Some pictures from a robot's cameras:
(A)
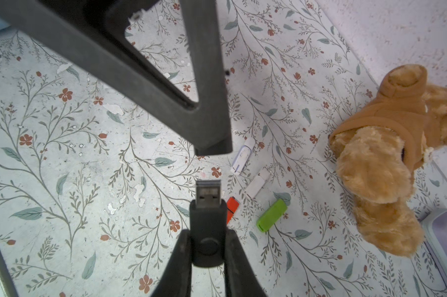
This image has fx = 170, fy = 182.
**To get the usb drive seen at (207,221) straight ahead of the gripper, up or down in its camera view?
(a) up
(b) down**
(a) up

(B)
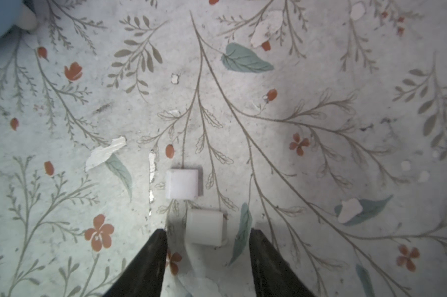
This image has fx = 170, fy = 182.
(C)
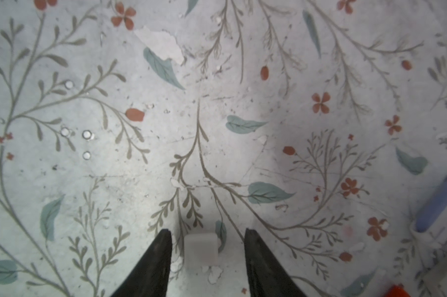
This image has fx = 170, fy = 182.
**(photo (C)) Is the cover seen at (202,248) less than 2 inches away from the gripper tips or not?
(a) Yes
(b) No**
(a) Yes

